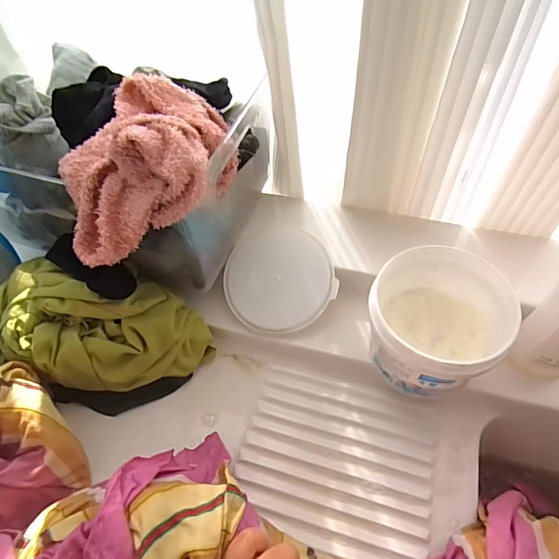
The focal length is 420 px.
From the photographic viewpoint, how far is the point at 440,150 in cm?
42.2

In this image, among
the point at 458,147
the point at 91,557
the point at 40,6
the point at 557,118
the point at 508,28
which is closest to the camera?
the point at 91,557

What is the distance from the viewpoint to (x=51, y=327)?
41.0 centimetres

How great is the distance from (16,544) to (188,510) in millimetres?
144

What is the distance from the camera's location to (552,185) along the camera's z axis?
1.388 ft

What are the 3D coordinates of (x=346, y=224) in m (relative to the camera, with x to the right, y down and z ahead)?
(0.086, -0.070, 0.534)

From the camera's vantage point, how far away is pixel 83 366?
0.412m

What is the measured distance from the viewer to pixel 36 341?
15.75 inches

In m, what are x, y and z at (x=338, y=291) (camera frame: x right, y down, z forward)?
(0.066, 0.014, 0.470)

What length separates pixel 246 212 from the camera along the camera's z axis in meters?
0.519

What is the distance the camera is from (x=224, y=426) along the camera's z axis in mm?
432

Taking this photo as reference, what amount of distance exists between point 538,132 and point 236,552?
0.428 meters

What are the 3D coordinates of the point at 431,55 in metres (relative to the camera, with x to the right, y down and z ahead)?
(0.129, -0.191, 0.357)

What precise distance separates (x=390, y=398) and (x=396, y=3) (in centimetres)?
36.1

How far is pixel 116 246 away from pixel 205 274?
4.69 inches

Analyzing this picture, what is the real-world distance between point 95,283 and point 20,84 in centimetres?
20.6

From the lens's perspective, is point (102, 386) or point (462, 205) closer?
point (102, 386)

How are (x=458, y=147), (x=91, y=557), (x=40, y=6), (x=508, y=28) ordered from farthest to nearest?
(x=40, y=6) → (x=458, y=147) → (x=508, y=28) → (x=91, y=557)

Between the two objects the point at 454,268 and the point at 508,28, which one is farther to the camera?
the point at 454,268

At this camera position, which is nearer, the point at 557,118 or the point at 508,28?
the point at 508,28

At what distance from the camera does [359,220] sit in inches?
21.51

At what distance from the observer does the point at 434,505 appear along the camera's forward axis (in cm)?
39.1

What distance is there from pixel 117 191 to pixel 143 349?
0.522ft
